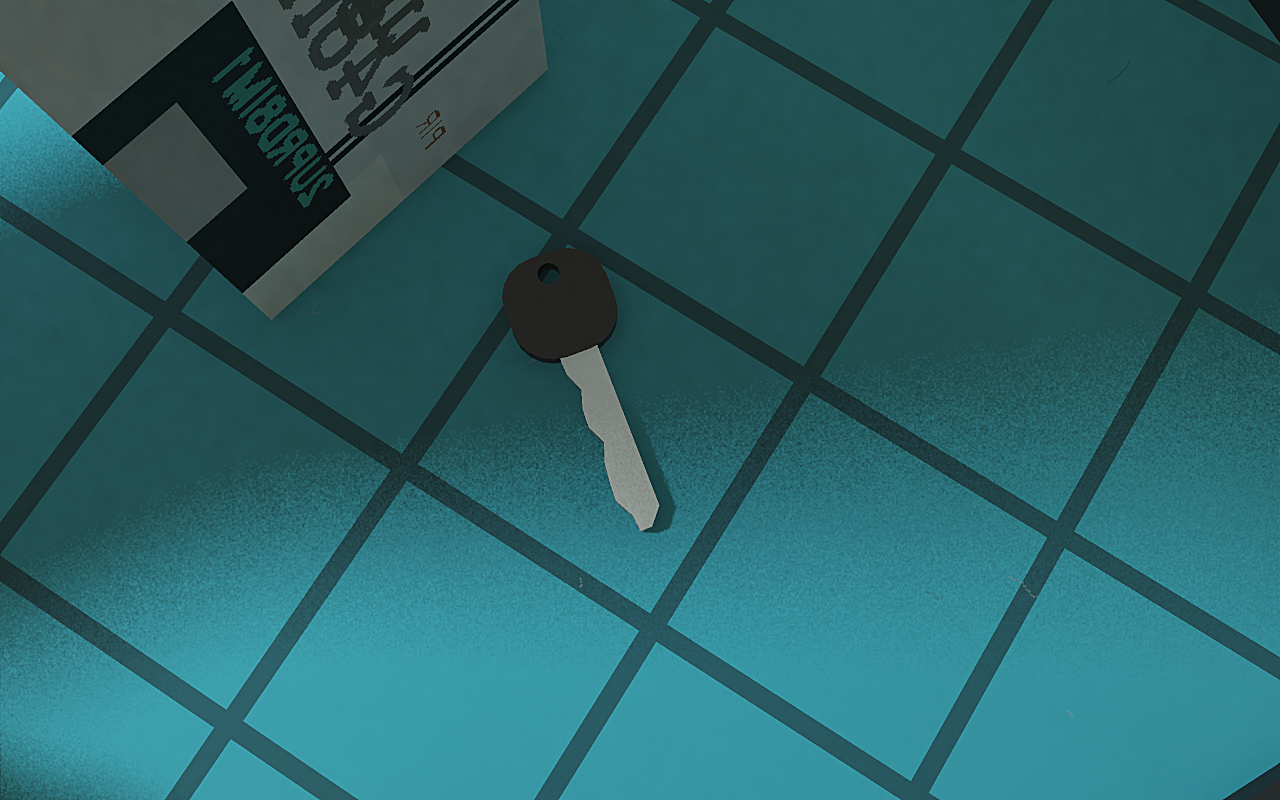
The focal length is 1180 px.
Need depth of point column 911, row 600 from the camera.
20.5 cm
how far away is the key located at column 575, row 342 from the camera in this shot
21.0 cm
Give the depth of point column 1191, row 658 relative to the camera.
20.4 cm
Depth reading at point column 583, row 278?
21.3 cm
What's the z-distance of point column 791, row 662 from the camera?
20.3 cm
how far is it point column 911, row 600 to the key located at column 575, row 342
7.4 cm
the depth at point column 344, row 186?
19.6 cm
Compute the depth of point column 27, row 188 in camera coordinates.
21.9 cm
